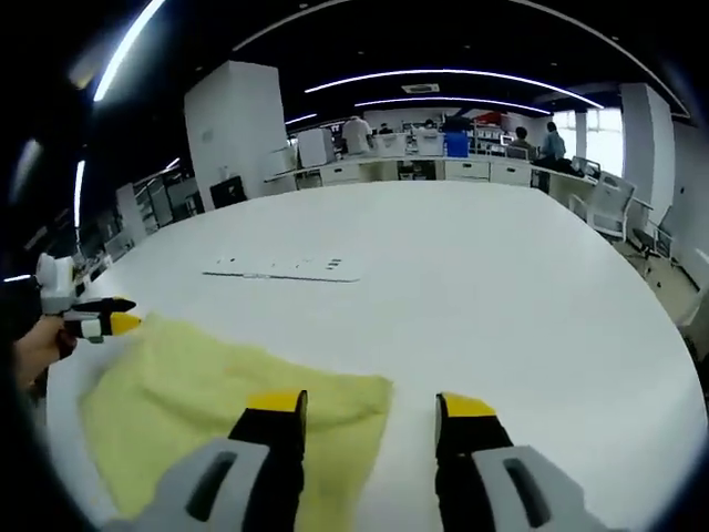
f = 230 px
What's the distance to the round white table at (521, 299) from the camera position? Tell me briefly.
Answer:
Estimated at 7.5 inches.
Tell me how far into the scene the strip at (283, 269) sits, measured from the camera. Tell me briefly.
Answer:
Somewhere near 11.8 inches.
Compute the depth of the surface at (440, 285) in camera coordinates. Answer in a sentence.
Answer:
Its depth is about 9.0 inches.
